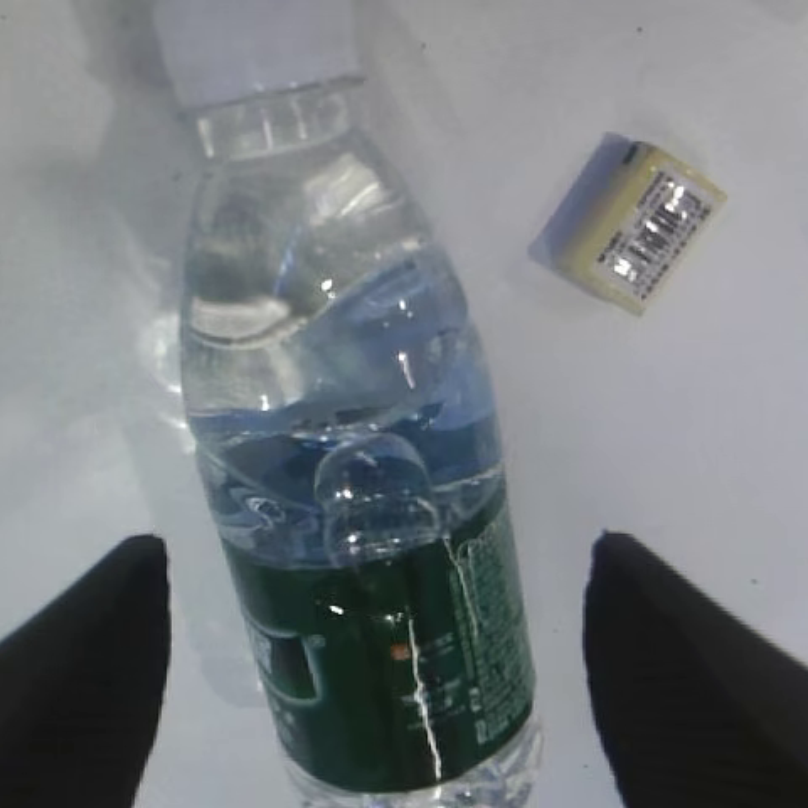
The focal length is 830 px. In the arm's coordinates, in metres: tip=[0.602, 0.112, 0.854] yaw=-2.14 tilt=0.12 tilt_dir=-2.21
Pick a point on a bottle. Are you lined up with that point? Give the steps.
Bottle: pixel (349, 438)
Spot straight below the gripper: (362, 508)
Error right in the image ≈ -0.002 m
Error up in the image ≈ 0.013 m
Image right, in the arm's axes = (cos(yaw), sin(yaw)) = (cos(-2.14), sin(-2.14)) = (-0.539, -0.842)
Image up, in the arm's axes = (-sin(yaw), cos(yaw)) = (0.842, -0.539)
Move = error right · image right + error up · image up = -0.002 · (-0.539, -0.842) + 0.013 · (0.842, -0.539) = (0.012, -0.005) m
New position = tip + move = (0.602, 0.112) + (0.012, -0.005) = (0.614, 0.107) m
Distance to move = √(0.012² + (-0.005)²) = 0.013 m
Lined up (within 0.02 m)? 0.013 < 0.02, so yes
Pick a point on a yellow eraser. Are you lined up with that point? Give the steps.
Yellow eraser: pixel (632, 224)
Spot straight below the gripper: (362, 508)
Error right in the image ≈ 0.062 m
Error up in the image ≈ 0.040 m
Image right, in the arm's axes = (cos(yaw), sin(yaw)) = (cos(-2.14), sin(-2.14)) = (-0.539, -0.842)
Image up, in the arm's axes = (-sin(yaw), cos(yaw)) = (0.842, -0.539)
Move = error right · image right + error up · image up = 0.062 · (-0.539, -0.842) + 0.040 · (0.842, -0.539) = (0.000, -0.074) m
New position = tip + move = (0.602, 0.112) + (0.000, -0.074) = (0.602, 0.038) m
Distance to move = √(0.000² + (-0.074)²) = 0.074 m
Lined up (within 0.02 m)? 0.074 ≥ 0.02, so no
